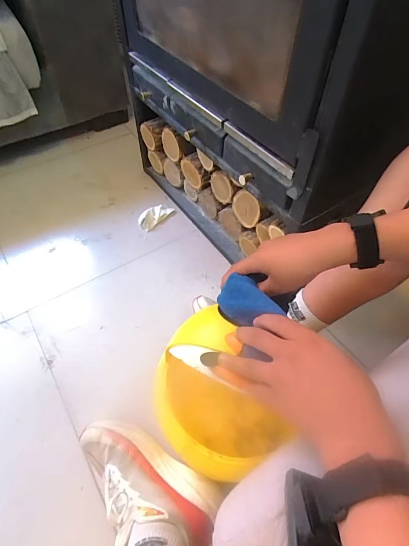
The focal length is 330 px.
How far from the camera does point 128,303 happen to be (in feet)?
2.789

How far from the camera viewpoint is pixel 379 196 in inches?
18.67

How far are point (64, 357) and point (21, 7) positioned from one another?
3.200 feet

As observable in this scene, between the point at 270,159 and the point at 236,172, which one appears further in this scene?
the point at 236,172

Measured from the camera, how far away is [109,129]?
1.277 m

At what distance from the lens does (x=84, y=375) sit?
72.9 centimetres

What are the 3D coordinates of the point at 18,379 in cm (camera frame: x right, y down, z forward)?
(-40.8, 23.3, 72.6)

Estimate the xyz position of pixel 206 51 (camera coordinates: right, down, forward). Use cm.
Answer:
(0.4, -40.9, 61.3)

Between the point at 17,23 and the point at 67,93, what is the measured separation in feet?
0.706

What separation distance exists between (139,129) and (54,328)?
24.82 inches

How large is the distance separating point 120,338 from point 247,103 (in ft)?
1.882

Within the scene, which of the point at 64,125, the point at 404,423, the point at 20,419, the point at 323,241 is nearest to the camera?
the point at 404,423

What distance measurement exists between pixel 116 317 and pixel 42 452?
1.023 ft

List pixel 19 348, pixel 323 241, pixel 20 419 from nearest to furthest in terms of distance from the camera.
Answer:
1. pixel 323 241
2. pixel 20 419
3. pixel 19 348

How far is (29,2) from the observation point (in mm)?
925

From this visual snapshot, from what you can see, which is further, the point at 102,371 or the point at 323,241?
the point at 102,371

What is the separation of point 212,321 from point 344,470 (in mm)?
249

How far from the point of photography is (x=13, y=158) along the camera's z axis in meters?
1.128

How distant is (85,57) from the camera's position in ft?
3.698

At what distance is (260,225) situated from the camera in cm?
79.7

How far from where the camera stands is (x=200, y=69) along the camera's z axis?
25.71 inches

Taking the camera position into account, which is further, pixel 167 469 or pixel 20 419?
pixel 20 419

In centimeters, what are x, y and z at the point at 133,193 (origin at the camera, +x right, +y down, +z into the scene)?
(-23.7, -26.4, 110.6)
